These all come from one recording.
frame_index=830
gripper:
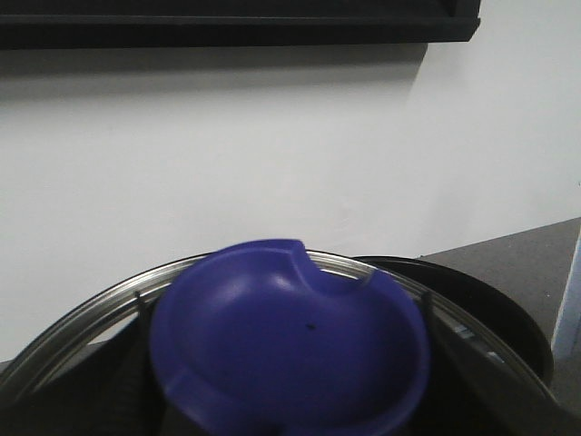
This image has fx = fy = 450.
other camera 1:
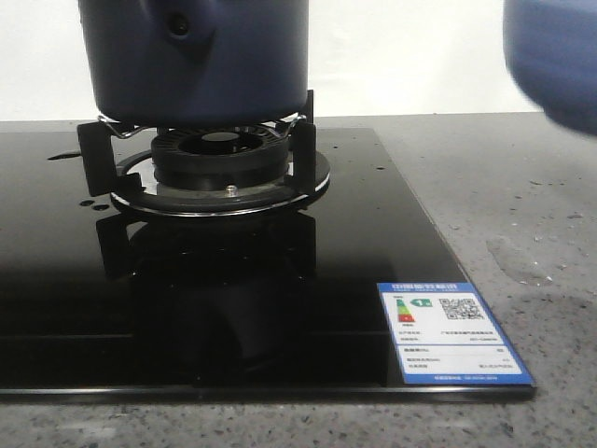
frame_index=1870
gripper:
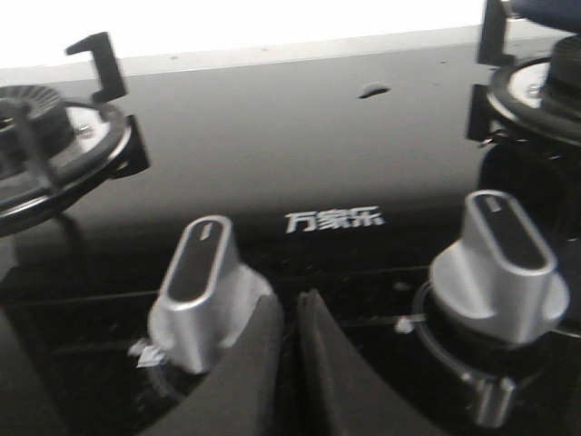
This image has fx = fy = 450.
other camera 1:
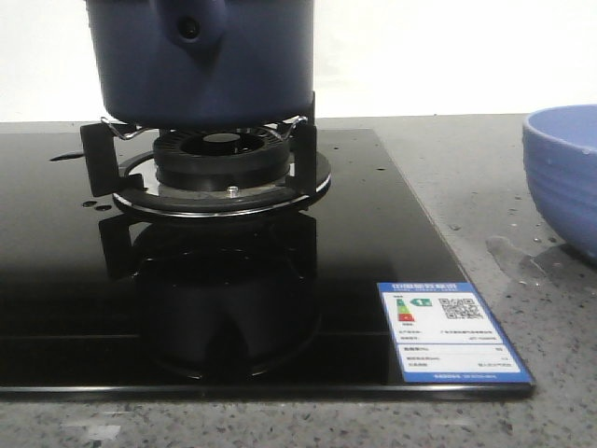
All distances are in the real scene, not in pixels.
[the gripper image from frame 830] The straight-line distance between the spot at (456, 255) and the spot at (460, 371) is 600 mm.
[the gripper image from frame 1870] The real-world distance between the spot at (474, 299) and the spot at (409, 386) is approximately 35 mm.
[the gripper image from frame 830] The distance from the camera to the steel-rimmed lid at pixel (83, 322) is 154 mm.
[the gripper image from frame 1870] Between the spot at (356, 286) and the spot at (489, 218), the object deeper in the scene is the spot at (356, 286).
